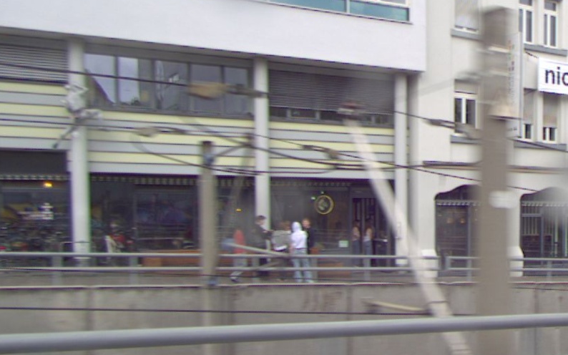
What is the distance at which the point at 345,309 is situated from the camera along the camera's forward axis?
11.6 meters

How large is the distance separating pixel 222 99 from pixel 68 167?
187 inches

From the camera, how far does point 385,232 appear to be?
2402 cm

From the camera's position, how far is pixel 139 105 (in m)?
22.2

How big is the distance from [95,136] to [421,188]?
10.1 m

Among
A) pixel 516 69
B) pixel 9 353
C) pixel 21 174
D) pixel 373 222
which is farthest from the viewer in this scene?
pixel 373 222

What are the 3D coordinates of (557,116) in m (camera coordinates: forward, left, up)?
(26.38, -10.63, 2.43)

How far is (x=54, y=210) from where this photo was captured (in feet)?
73.5

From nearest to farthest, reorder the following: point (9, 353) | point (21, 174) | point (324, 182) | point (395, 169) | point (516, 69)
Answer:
point (516, 69), point (9, 353), point (21, 174), point (395, 169), point (324, 182)

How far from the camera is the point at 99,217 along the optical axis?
2273cm

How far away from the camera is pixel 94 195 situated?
22.7 metres

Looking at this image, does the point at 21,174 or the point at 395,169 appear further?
the point at 395,169

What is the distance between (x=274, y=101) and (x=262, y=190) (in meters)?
2.79

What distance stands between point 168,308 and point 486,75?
8136mm

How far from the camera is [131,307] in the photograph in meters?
10.7

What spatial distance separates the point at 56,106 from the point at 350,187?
916cm

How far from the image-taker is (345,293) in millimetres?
11671

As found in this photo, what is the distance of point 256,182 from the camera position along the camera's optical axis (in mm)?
22536

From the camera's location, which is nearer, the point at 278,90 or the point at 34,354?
the point at 34,354

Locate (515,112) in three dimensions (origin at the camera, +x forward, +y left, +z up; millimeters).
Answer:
(3413, -1146, 323)

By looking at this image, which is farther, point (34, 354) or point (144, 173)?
point (144, 173)

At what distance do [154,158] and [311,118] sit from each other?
497 centimetres

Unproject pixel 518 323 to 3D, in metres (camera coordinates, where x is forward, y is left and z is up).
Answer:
(2.98, -1.04, -0.62)
